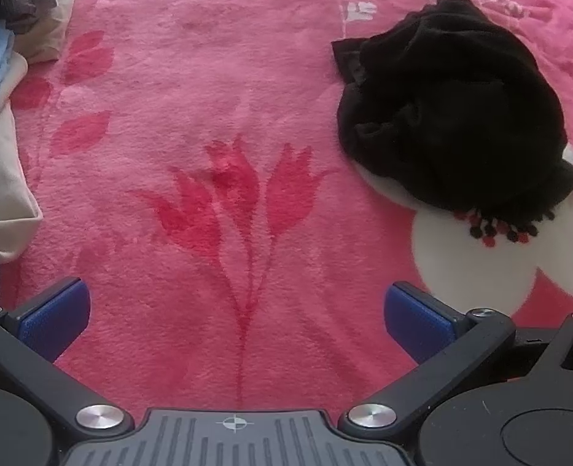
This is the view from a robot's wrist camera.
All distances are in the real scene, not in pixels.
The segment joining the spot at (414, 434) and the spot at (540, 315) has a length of 0.261 metres.
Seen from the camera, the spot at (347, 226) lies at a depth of 0.305 metres.
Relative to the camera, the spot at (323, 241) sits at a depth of 0.295 metres.
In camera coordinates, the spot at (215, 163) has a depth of 0.323 metres.
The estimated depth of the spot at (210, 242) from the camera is 0.286 metres.
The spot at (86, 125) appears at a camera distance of 0.329 metres.
